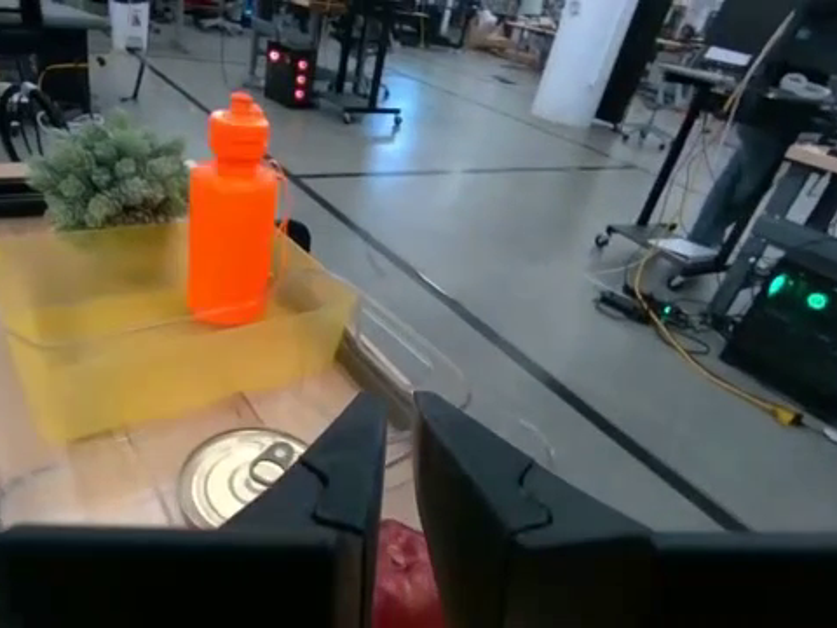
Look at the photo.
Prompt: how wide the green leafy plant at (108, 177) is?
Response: 0.093 m.

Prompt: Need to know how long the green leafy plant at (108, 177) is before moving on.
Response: 0.131 m.

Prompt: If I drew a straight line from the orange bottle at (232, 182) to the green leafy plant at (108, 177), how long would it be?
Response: 0.122 m.

